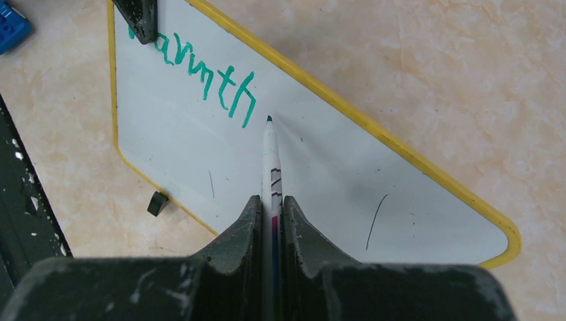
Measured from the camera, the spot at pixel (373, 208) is 19.5cm away.
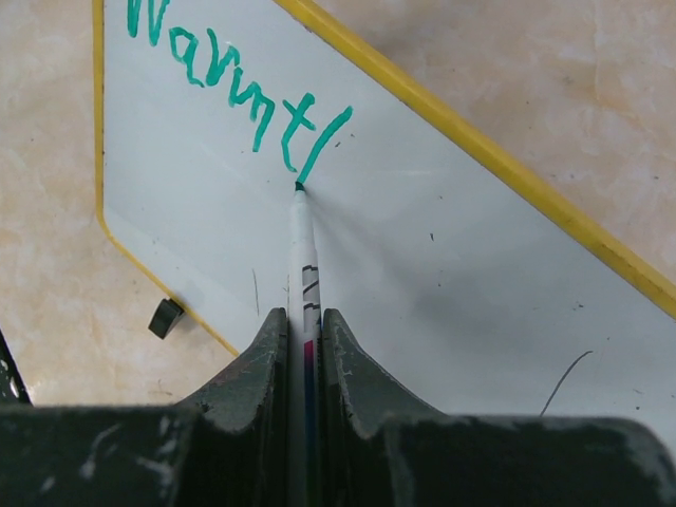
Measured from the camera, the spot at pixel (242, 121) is 17.5cm away.
